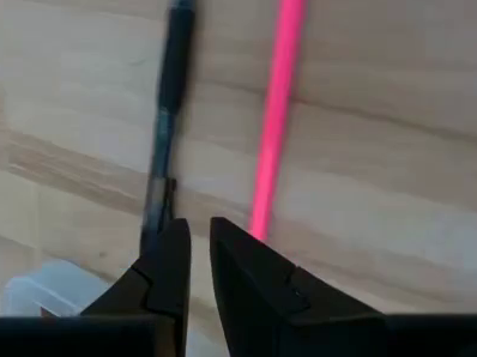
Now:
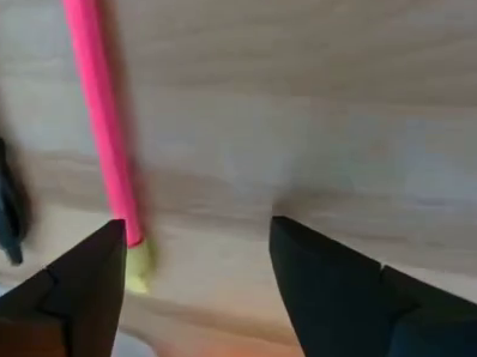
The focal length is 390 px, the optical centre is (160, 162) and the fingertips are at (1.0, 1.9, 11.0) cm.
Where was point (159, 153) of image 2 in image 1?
[292, 212]
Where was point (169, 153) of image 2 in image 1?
[300, 213]
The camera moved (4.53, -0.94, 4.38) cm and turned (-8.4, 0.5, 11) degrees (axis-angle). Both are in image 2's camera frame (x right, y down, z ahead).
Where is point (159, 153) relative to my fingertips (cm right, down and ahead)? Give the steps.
Same point in image 1: (292, 212)
Lens distortion: small
With the camera's turn undone = (292, 212) rotated by (8.4, -0.5, -11) degrees = (289, 129)
Disparity in x = 289 - 159 = 130 px
Pixels from centre = 289 - 160 = 129 px
Depth = (focal length × move right - pixels from centre × move ahead) / disparity = (390 × 4.53 - 129 × 4.38) / 130 = (1766.7 - 565.02) / 130 = 1201.68 / 130 = 9.2 cm
Right of the camera = (x - centre x) × depth / focal length = (159 - 160) × 9.2 / 390 = 0.0 cm
Down from the camera = (y - centre y) × depth / focal length = (153 - 162) × 9.2 / 390 = -0.2 cm
From the fingertips = (right, down, depth) - fingertips = (0.0, -0.2, 9.2) - (1.0, 1.9, 11.0) = (-1.0, -2.1, -1.8) cm
Is that point where the fingertips would close? no
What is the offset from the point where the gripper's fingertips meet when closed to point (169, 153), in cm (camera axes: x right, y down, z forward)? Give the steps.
Same point in image 1: (300, 213)
Lens distortion: small
With the camera's turn undone = (300, 213) rotated by (8.4, -0.5, -11) degrees = (297, 129)
Disparity in x = 297 - 169 = 128 px
Pixels from centre = 297 - 160 = 137 px
Depth = (focal length × move right - pixels from centre × move ahead) / disparity = (390 × 4.53 - 137 × 4.38) / 128 = (1766.7 - 600.06) / 128 = 1166.64 / 128 = 9.1 cm
Right of the camera = (x - centre x) × depth / focal length = (169 - 160) × 9.1 / 390 = 0.2 cm
Down from the camera = (y - centre y) × depth / focal length = (153 - 162) × 9.1 / 390 = -0.2 cm
From the fingertips = (right, down, depth) - fingertips = (0.2, -0.2, 9.1) - (1.0, 1.9, 11.0) = (-0.8, -2.1, -1.9) cm
Is that point where the fingertips would close? no
